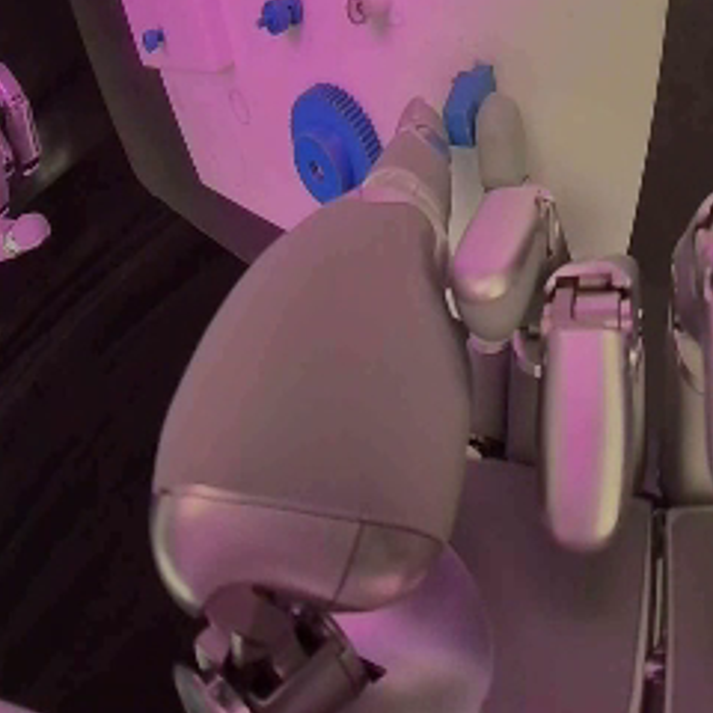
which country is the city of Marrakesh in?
Marrakesh is in Morocco.
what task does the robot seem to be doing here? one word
Assembly
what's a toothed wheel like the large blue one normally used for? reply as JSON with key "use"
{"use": "transmitting rotation and torque between shafts"}
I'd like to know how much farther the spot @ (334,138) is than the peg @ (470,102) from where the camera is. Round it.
approx. 8 centimetres
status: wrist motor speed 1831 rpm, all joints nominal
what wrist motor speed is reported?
1831 rpm
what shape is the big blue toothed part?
It's round, like a disc with teeth around the rim and a raised hub in the middle.
